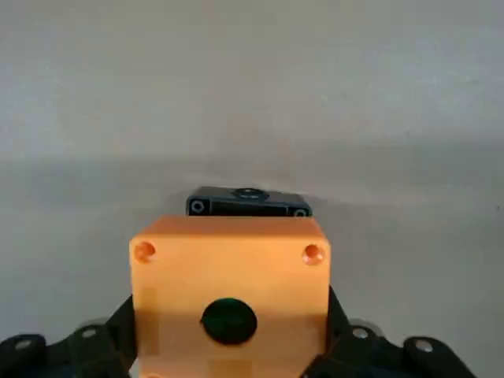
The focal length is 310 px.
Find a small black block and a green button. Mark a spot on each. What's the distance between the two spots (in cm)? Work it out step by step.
Small black block: pixel (248, 204), depth ~ 16.7 cm
Green button: pixel (227, 321), depth ~ 11.7 cm
Gap in the image plane ~ 4.4 cm
Depth gap = 16.7 - 11.7 = 5.0 cm
Straight-line distance = sqrt(gap in the image plane**2 + depth gap**2) = sqrt(4.4**2 + 5.0**2) = 6.7 cm
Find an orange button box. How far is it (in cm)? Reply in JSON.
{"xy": [227, 259], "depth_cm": 11.3}
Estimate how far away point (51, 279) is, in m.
0.211
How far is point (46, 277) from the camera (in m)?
0.210
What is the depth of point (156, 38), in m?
0.181
